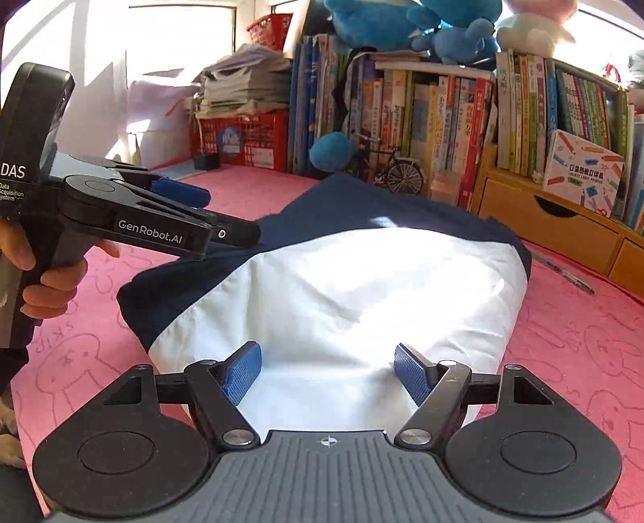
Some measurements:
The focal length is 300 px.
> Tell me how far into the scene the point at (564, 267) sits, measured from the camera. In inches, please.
13.1 in
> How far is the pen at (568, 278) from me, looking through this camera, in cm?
31.4 cm
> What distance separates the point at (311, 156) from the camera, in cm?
51.5 cm
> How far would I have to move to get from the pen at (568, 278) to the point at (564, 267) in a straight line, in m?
0.029 m
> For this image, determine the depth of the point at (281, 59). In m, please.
0.482 m
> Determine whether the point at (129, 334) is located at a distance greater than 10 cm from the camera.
yes
